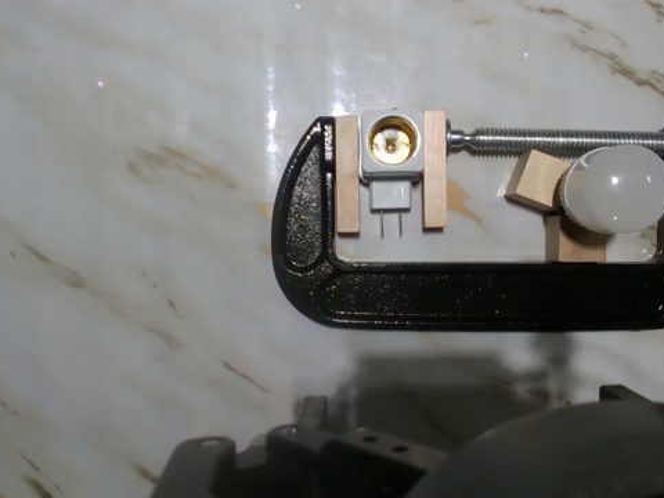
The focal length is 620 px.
[request] how far away is pixel (632, 287) from the camera in this shot
[1] 405 millimeters [2] 136 millimeters [3] 235 millimeters
[reply] [1]
[request] Where along the depth axis is pixel (199, 418), counting from the camera?
[1] 278 millimeters [2] 179 millimeters [3] 116 millimeters [4] 430 millimeters
[reply] [4]
[request] What's the camera's distance to pixel (440, 295)?
[1] 204 millimeters [2] 101 millimeters [3] 412 millimeters [4] 50 millimeters
[reply] [3]
[request] Check whether the distance from the camera to pixel (489, 141) is below 260 millimeters.
[1] Yes [2] No
[reply] [2]
